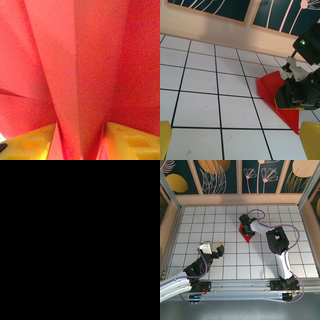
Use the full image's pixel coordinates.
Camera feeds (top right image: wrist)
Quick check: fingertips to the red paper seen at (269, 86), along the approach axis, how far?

29.4 centimeters more.

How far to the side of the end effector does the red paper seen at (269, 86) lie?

Close to 11.0 centimeters to the right.

